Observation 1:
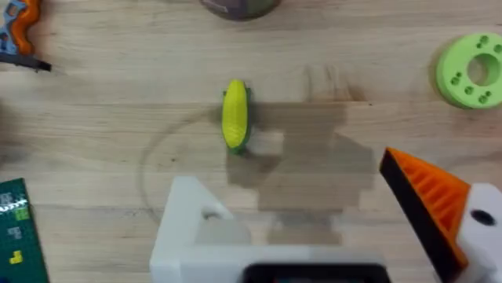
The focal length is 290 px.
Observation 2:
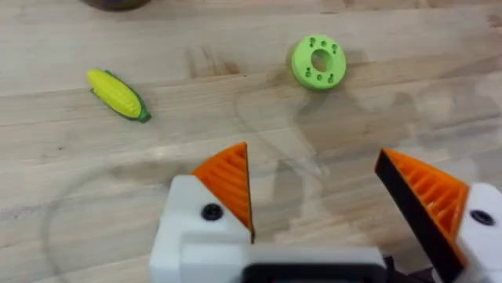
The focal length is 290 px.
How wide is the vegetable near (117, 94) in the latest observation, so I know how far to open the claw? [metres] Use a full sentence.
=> The estimated width of the vegetable near (117, 94) in the latest observation is 0.036m.
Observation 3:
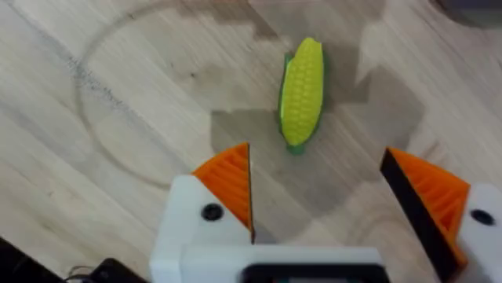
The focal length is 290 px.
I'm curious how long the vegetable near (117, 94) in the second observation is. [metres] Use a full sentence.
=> Taking its longest dimension, the vegetable near (117, 94) in the second observation measures about 0.097m.
